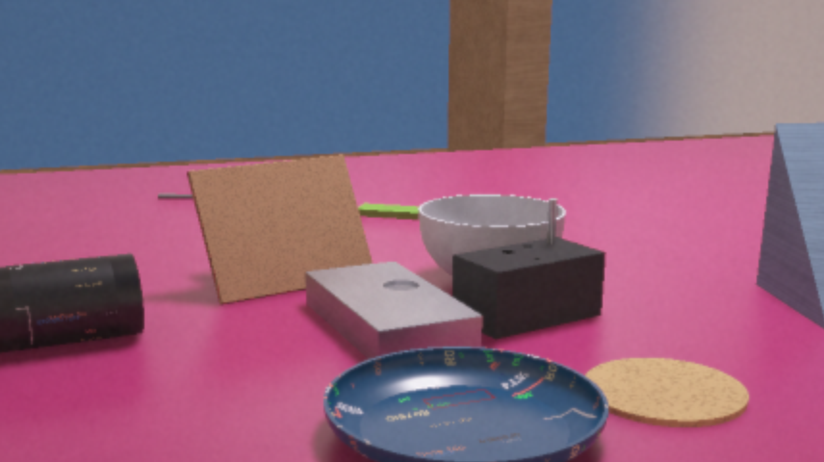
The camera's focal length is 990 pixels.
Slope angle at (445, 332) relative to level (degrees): 89 degrees
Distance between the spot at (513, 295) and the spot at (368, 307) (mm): 91 mm
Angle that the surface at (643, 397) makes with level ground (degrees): 0 degrees
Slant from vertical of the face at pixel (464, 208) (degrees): 5 degrees
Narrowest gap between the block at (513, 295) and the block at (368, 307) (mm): 11 mm
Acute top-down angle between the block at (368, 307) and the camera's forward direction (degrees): 24 degrees
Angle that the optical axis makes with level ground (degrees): 14 degrees
